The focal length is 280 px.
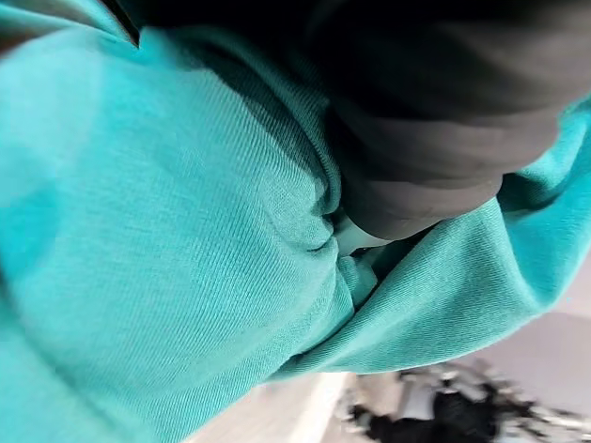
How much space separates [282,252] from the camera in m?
0.064

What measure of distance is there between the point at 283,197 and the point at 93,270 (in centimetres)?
4.6

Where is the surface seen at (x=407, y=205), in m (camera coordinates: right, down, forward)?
(0.028, -0.004, 0.070)

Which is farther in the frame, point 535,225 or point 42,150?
point 535,225

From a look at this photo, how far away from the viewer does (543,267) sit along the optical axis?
85mm

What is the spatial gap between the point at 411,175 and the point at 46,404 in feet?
0.322

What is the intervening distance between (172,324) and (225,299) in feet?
0.048

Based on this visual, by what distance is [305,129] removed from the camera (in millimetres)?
66

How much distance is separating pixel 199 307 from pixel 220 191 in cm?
2.7

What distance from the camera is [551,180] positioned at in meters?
0.085

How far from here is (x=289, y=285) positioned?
0.217 ft

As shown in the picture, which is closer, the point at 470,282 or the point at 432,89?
the point at 432,89

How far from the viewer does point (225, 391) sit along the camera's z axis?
75 mm

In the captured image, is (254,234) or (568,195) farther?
(568,195)

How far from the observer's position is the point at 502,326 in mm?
82

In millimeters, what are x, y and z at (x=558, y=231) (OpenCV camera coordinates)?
(81, 3, 85)

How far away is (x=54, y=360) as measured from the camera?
0.214 ft
